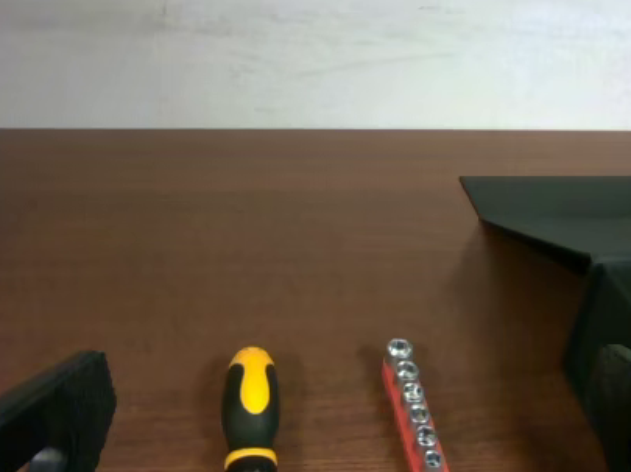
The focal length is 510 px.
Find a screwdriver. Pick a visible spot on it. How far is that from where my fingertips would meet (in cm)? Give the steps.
Where the fingertips would meet: pixel (350, 375), depth ≈ 9.5 cm
Screwdriver: pixel (251, 404), depth ≈ 24.9 cm
Forward = object depth − fingertip depth = 24.9 − 9.5 = 15.4 cm
Right of the fingertips ≈ -5.0 cm
Down from the fingertips ≈ 6.9 cm
Total distance = √(forward² + right² + down²) = √(15.4² + (-5.0)² + 6.9²) = 17.6 cm
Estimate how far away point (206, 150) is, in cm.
55.8
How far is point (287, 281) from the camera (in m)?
0.377
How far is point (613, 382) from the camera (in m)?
0.088
